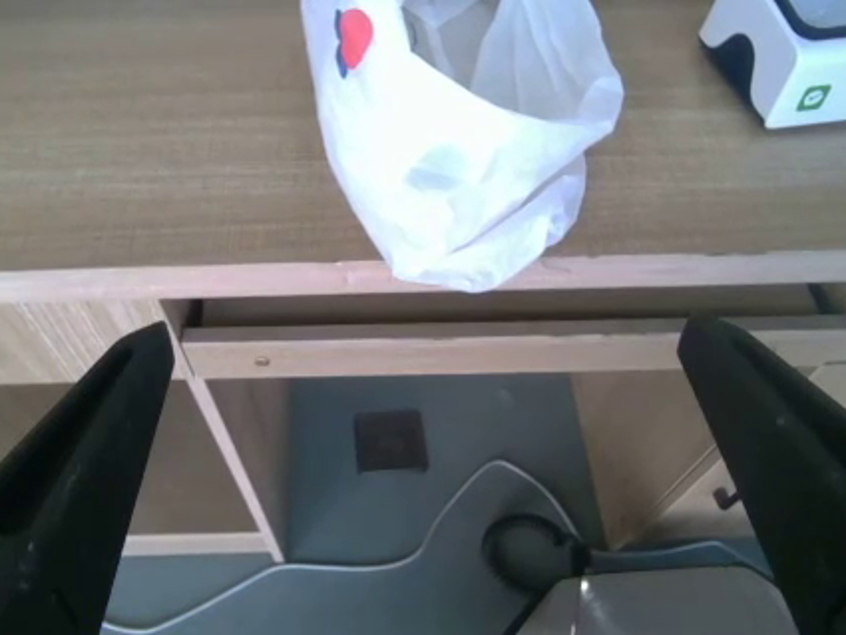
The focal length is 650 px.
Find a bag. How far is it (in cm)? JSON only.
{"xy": [484, 138], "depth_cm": 28.7}
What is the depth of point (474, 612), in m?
0.954
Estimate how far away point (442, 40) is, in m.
0.501
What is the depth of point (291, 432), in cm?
110.3
